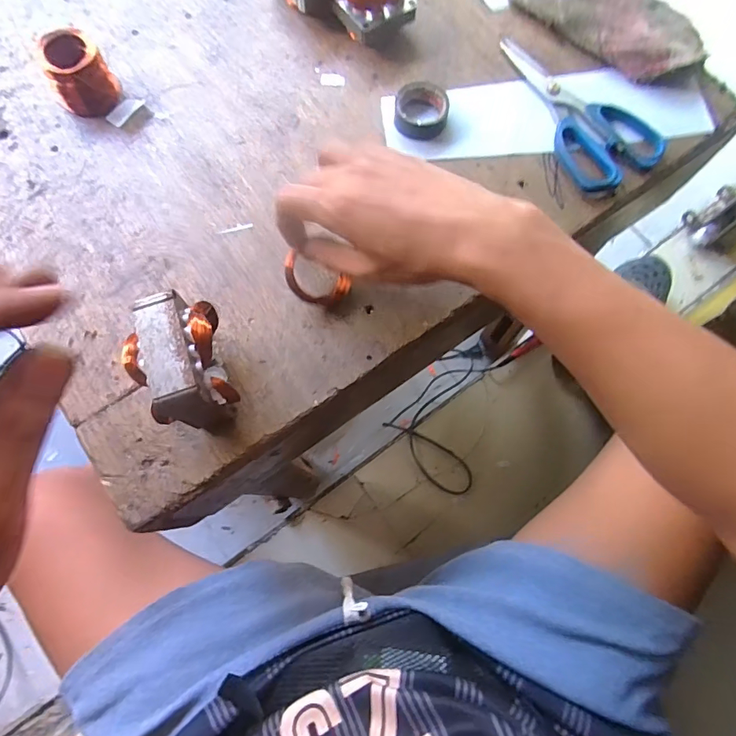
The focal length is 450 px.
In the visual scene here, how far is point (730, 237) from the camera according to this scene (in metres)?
0.919

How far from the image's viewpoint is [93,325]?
35.1 cm

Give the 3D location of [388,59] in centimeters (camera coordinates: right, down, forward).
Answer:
(2.0, -29.1, 42.5)

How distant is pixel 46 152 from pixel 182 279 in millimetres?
179

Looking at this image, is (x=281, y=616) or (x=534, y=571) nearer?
(x=534, y=571)

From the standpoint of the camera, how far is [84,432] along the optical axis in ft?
1.073

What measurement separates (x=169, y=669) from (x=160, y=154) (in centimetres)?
45.1

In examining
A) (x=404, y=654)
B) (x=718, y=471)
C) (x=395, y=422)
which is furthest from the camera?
(x=395, y=422)

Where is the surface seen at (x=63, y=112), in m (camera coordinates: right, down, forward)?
(-0.275, -0.230, 0.407)

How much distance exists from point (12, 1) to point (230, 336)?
0.428m

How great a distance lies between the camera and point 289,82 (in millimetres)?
419

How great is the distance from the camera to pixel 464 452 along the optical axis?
2.646ft

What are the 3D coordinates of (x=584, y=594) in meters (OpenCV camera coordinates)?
(0.180, 0.188, 0.374)

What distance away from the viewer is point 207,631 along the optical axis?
41.9 centimetres

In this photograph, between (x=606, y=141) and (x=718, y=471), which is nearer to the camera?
(x=718, y=471)

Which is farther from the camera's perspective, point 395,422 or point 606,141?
point 395,422

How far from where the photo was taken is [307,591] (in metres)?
0.458

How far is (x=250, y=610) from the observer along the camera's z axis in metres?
0.439

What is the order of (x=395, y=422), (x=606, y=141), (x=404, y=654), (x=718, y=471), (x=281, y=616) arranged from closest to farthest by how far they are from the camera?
(x=718, y=471)
(x=404, y=654)
(x=606, y=141)
(x=281, y=616)
(x=395, y=422)

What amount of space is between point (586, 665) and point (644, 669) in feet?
0.138

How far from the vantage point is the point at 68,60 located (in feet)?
1.252

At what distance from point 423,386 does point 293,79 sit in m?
0.697

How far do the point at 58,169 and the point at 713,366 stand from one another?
49.9 cm
